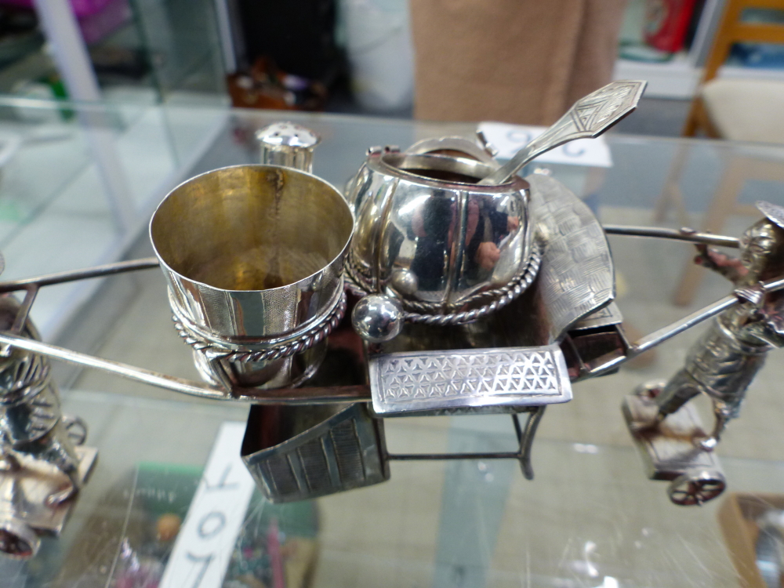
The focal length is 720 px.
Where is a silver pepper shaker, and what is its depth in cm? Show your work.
Location: (288, 145)
Edge pixels: (255, 137), (312, 151)
Apparent size = √((312 - 255)² + (151 - 137)²) = 59 px
True size ≈ 1.2 cm
Depth = focal length · true size / apparent size = 720 · 1.2 / 59 = 14.6 cm
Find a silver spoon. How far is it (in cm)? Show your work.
Location: (577, 124)
Edge pixels: (480, 183), (646, 81)
Apparent size = √((646 - 480)² + (183 - 81)²) = 195 px
True size ≈ 3.3 cm
Depth = focal length · true size / apparent size = 720 · 3.3 / 195 = 12.2 cm
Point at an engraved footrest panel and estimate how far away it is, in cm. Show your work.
Location: (469, 379)
Edge pixels: (370, 383), (568, 374)
Apparent size = √((568 - 370)² + (383 - 374)²) = 198 px
True size ≈ 3.5 cm
Depth = focal length · true size / apparent size = 720 · 3.5 / 198 = 12.7 cm
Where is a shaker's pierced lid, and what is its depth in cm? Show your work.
Location: (287, 136)
Edge pixels: (255, 133), (321, 139)
Apparent size = √((321 - 255)² + (139 - 133)²) = 66 px
True size ≈ 1.3 cm
Depth = focal length · true size / apparent size = 720 · 1.3 / 66 = 14.2 cm
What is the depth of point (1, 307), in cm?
14.3
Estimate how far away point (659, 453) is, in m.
0.18
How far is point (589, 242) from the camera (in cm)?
14.2
